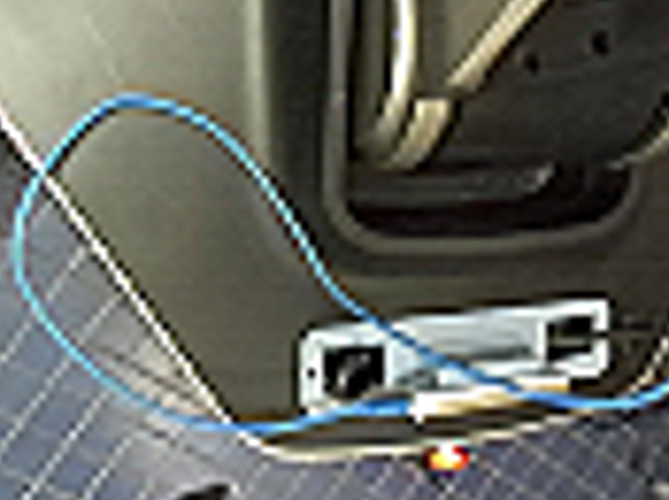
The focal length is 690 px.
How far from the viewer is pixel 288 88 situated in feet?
1.21

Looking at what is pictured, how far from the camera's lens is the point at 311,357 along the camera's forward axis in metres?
0.40

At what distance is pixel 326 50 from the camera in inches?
13.75

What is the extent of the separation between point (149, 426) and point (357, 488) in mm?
280

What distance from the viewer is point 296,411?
406mm

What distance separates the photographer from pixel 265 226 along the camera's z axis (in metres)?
0.38

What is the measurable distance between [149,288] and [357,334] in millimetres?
125

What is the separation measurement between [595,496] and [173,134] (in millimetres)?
926

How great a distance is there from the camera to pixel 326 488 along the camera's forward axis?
0.84 m

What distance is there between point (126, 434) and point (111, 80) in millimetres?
495

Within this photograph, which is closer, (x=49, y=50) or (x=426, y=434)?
(x=49, y=50)

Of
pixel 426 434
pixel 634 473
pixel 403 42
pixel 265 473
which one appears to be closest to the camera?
pixel 403 42

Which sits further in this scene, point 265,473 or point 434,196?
point 265,473

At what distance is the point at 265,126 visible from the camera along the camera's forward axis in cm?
37.4

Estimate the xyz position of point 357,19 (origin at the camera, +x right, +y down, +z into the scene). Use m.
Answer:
(0.011, -0.117, 0.347)

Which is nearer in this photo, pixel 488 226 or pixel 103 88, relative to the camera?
pixel 103 88

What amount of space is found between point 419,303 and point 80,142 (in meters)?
0.22

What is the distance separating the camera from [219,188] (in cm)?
37.2

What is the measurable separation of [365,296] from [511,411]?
0.445 feet

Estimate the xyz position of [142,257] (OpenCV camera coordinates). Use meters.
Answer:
(-0.102, 0.004, 0.362)

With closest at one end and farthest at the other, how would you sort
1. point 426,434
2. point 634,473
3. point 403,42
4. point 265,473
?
point 403,42 → point 426,434 → point 265,473 → point 634,473

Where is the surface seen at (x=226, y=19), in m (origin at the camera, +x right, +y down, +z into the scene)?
(-0.057, -0.121, 0.360)

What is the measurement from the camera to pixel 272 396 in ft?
1.31
